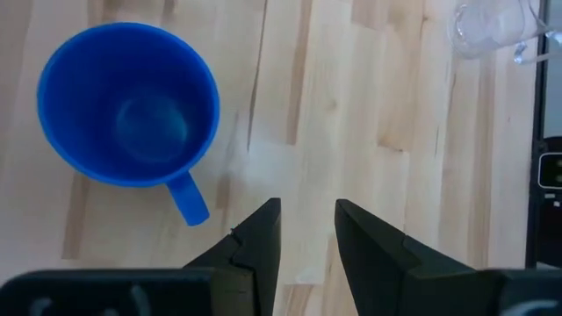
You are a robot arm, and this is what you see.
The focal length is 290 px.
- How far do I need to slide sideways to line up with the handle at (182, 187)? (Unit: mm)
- 70 mm left
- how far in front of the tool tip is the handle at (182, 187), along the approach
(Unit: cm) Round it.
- 5 cm
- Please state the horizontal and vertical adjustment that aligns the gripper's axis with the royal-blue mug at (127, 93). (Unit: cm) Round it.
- 13 cm left; 3 cm up
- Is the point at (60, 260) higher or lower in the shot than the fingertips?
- lower
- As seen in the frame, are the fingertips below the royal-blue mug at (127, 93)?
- yes
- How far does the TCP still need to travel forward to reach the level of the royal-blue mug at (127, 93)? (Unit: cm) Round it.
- 12 cm
